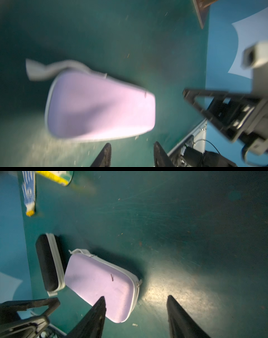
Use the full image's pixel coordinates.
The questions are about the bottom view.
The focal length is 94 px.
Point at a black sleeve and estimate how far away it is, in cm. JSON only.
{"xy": [46, 263], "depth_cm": 28.9}
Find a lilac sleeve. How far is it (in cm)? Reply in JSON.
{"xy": [101, 285], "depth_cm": 17.2}
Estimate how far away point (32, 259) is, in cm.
48.0
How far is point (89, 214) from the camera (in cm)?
24.2
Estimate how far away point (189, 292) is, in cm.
14.7
